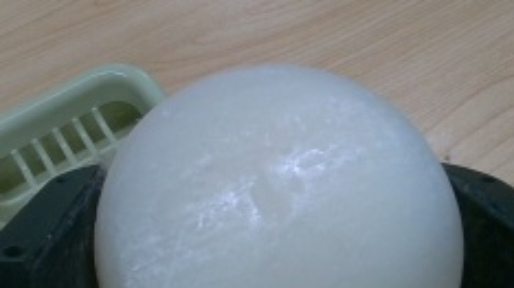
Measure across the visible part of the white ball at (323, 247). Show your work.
Actual span ≈ 5.9 cm
Endpoints: (97, 247), (462, 247)
Apparent span = 462 − 97 = 365 px
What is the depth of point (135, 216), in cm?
7.6
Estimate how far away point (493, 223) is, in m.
0.077
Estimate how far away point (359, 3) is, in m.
0.246
